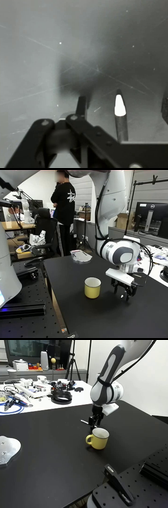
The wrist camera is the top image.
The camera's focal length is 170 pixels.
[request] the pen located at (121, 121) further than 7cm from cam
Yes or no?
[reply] yes
